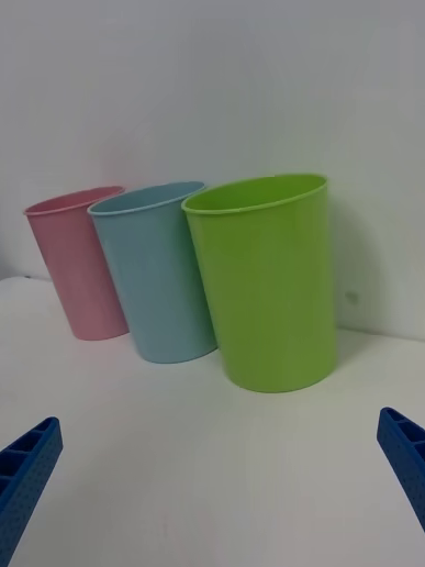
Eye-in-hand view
In camera coordinates, the pink bin at <74, 267> has a depth of 26.1 inches.
Out of the blue bin at <155, 271> and point <115, 354>, closest to the camera is the blue bin at <155, 271>.
The camera sees the green bin at <271, 284> at a depth of 17.6 inches.
